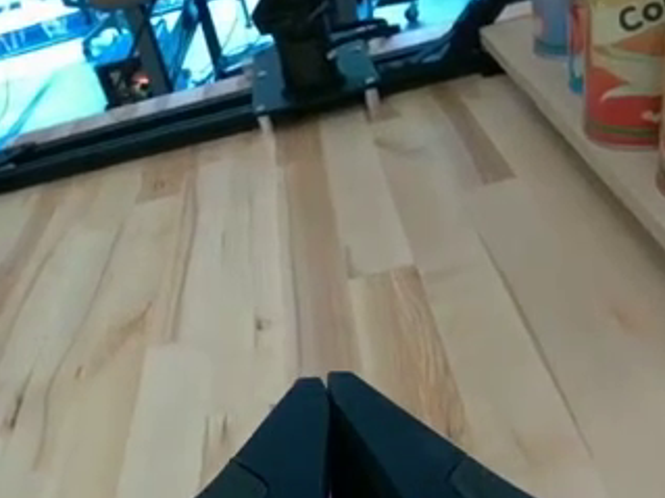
Q1. Pick the nearer of point (x=411, y=98) and point (x=138, y=388).
A1. Point (x=138, y=388).

Q2. How far does point (x=11, y=346) lie from the point of view of this shot? Roughly is fine.
A2. 45 cm.

Q3. Depth to point (x=284, y=226), please. Roughly is fine.
A3. 51 cm.

Q4. Please determine how far apart point (x=138, y=388) and point (x=284, y=226) are. Roughly is fine.
A4. 18 cm.

Q5. From the viewpoint of this shot, is point (x=21, y=32) under 670 cm away?
A5. Yes.

Q6. Which is at a greater distance from the camera, point (x=593, y=157) or point (x=117, y=61)?
A6. Point (x=117, y=61).

